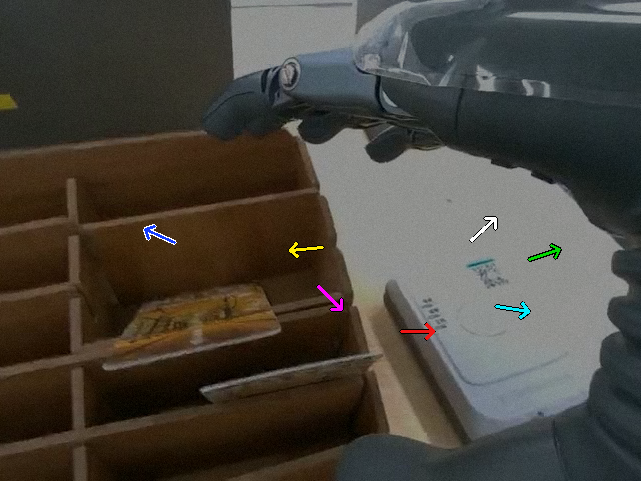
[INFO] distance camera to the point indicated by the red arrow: 25.3 centimetres
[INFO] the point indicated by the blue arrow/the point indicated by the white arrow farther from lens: the point indicated by the white arrow
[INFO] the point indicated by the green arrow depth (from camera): 32.3 centimetres
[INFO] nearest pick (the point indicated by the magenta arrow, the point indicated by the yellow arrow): the point indicated by the magenta arrow
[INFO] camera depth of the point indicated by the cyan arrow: 26.8 centimetres
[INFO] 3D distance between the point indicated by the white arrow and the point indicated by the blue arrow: 29.0 centimetres
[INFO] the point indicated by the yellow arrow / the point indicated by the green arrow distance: 22.2 centimetres
